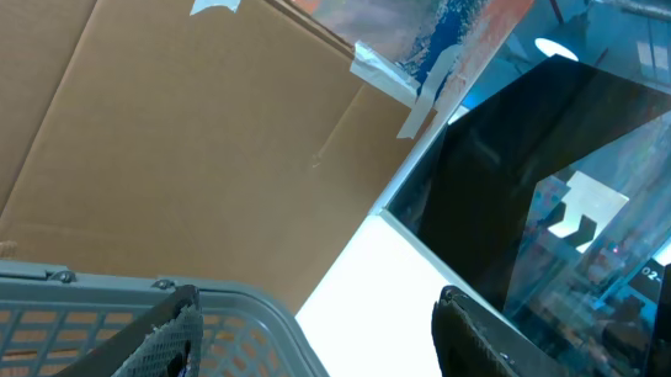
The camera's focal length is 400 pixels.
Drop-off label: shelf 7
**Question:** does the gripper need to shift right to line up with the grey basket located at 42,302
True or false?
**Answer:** False.

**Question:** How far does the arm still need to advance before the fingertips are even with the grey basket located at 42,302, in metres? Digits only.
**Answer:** 0.187

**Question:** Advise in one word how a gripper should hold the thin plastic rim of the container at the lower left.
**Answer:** Gently

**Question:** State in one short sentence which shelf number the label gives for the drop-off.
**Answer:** The label gives shelf 7.

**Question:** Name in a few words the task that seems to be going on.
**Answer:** Possibly reaching toward a basket

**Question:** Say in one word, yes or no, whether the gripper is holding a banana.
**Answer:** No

